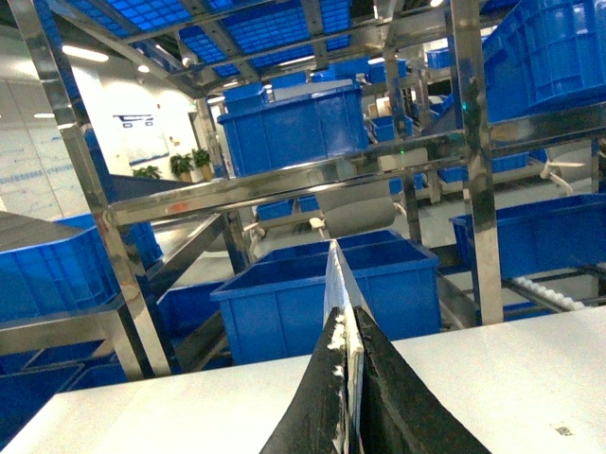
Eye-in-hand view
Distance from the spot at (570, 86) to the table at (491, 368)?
Approx. 44.5 centimetres
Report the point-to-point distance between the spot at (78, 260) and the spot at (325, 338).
Approx. 83.4 centimetres
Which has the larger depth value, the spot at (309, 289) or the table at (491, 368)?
The spot at (309, 289)
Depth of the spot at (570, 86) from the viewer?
Approx. 56.9 centimetres
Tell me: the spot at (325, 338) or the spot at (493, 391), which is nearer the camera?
The spot at (325, 338)
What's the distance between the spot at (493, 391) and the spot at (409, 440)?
Approx. 58.1 centimetres
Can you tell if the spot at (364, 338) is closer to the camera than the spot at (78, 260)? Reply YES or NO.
YES
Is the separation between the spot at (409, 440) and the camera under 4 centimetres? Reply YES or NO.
NO
